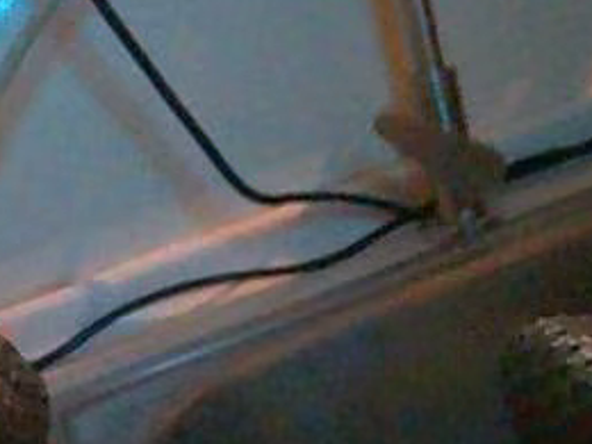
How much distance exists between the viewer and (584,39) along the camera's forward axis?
598 millimetres

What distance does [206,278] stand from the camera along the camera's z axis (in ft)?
1.690

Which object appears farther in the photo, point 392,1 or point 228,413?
point 392,1

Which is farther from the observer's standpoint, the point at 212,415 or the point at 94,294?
the point at 94,294

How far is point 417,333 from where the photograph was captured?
46.7cm

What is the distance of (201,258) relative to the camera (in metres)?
0.519

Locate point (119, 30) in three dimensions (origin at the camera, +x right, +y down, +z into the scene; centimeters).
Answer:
(-7.8, -8.3, 40.7)

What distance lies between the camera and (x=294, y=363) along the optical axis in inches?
17.48

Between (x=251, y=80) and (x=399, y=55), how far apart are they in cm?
8.6

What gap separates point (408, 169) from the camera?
1.760ft

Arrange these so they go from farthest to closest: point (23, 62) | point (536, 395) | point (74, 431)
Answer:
point (23, 62) → point (74, 431) → point (536, 395)

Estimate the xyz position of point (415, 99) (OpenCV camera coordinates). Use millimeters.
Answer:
(62, -63, 501)

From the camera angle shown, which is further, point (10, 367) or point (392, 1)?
point (392, 1)

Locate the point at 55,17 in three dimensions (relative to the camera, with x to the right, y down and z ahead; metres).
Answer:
(-0.121, -0.103, 0.466)

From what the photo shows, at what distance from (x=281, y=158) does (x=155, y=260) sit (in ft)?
0.297

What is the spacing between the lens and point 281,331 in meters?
0.456

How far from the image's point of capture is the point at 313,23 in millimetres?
513

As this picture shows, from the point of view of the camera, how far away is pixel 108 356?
0.475 m

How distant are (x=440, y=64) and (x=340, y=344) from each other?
15.5 centimetres

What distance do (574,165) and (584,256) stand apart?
0.312 feet

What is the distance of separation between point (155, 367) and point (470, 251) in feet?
0.571

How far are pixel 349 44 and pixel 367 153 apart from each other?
61 millimetres

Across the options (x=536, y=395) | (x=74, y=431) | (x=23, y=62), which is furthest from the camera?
(x=23, y=62)
